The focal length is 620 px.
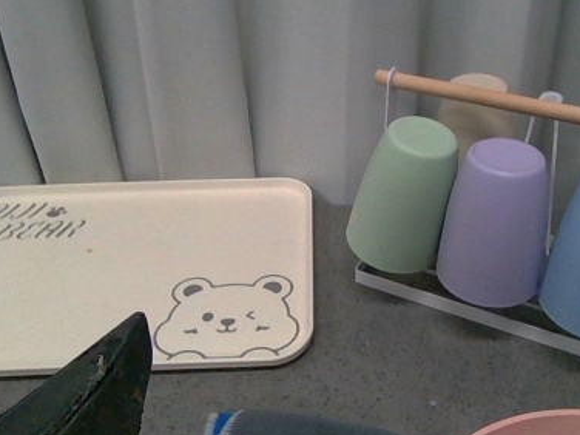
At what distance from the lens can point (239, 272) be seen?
566mm

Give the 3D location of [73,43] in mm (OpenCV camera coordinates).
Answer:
(-204, -165, 592)

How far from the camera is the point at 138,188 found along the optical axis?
0.687 meters

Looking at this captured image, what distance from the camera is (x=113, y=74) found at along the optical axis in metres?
0.631

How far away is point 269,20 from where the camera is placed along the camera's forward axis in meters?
0.576

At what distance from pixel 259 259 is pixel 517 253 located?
9.83 inches

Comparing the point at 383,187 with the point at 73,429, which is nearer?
the point at 73,429

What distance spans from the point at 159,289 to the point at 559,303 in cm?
33.0

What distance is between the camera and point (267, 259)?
0.579 meters

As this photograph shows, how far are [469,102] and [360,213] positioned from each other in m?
0.129

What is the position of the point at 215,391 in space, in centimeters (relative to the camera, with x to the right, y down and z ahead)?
(-5.3, 12.5, 45.5)

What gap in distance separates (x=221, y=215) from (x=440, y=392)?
0.991ft

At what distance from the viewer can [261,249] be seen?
1.947 ft

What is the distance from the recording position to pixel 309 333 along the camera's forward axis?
488mm

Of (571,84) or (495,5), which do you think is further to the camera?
(571,84)

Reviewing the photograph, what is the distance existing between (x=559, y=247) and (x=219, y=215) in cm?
35.3

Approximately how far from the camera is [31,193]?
0.693 m

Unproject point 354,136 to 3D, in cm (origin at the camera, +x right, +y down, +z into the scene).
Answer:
(6.5, -8.2, 61.4)

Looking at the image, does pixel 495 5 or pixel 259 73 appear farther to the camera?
pixel 259 73

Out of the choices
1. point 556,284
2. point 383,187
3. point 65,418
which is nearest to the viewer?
point 65,418

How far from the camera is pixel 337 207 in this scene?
25.84 inches

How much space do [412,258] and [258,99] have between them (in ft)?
0.840

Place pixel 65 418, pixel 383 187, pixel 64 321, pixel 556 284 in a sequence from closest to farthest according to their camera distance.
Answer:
pixel 65 418 → pixel 556 284 → pixel 383 187 → pixel 64 321
